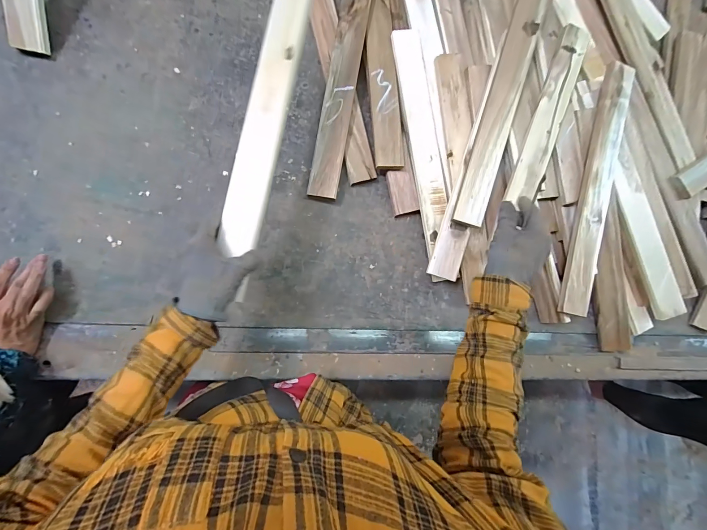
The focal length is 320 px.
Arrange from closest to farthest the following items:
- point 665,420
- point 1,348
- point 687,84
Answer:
point 1,348
point 687,84
point 665,420

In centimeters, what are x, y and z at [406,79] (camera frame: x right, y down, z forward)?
(9.5, -33.4, 57.5)

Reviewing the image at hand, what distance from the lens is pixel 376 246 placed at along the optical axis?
1.913 ft

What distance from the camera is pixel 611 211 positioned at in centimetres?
58.2

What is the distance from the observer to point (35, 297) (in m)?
0.449

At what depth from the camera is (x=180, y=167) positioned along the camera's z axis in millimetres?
530

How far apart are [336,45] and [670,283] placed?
2.441 ft

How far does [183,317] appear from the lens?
1.102 feet

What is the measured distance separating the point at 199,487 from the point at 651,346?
0.829 metres

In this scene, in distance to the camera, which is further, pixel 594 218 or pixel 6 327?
pixel 594 218

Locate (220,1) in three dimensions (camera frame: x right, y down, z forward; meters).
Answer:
(-0.234, -0.463, 0.564)

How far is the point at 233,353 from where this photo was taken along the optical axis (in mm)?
528

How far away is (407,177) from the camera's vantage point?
585mm

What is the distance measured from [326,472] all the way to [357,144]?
51.0 cm

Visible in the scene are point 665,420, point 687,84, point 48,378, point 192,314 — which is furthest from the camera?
point 665,420

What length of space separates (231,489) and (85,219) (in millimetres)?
510

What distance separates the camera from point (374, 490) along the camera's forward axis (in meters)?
0.192

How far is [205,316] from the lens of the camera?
0.349 metres

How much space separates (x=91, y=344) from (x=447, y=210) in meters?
0.605

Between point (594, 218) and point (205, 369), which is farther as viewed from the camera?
point (594, 218)

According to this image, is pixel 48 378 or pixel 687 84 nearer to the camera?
pixel 48 378

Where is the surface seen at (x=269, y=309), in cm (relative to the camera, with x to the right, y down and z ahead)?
(-14.1, 7.5, 53.8)

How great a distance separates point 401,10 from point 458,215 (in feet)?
1.354
